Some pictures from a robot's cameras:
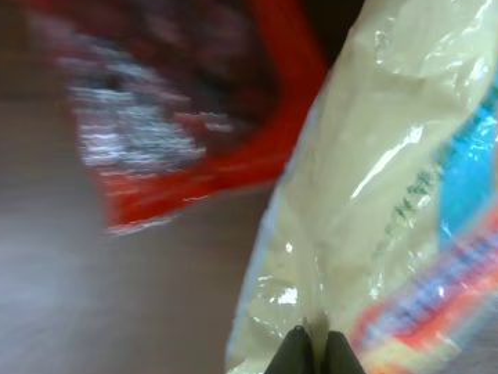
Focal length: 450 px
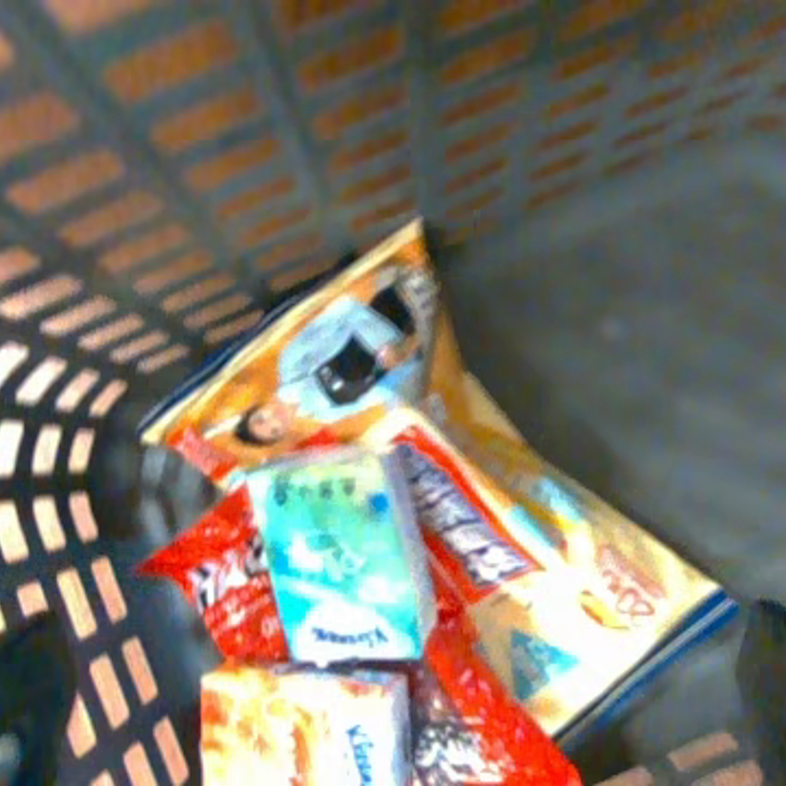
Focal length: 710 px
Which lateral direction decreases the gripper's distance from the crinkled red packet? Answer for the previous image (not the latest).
left
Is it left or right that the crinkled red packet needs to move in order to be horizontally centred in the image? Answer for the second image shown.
right
